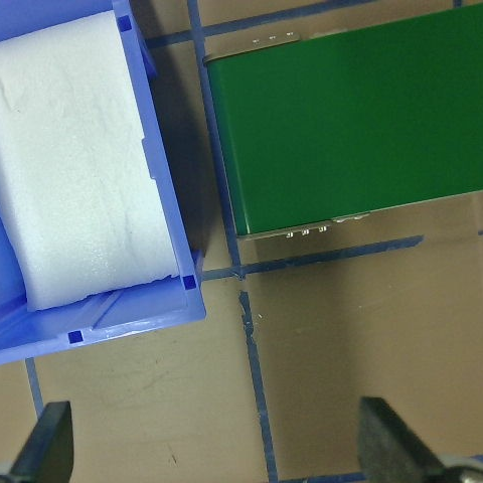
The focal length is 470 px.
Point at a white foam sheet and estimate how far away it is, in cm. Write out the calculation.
Location: (49, 95)
Endpoints: (33, 32), (103, 291)
Span in pixels = sqrt((103 - 33)^2 + (291 - 32)^2) = 268 px
Actual span ≈ 25.3 cm
Distance = focal length * actual span / span in pixels = 470 * 25.3 / 268 = 44.4 cm
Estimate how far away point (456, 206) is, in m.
0.455
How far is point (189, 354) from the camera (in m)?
0.493
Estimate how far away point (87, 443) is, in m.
0.514
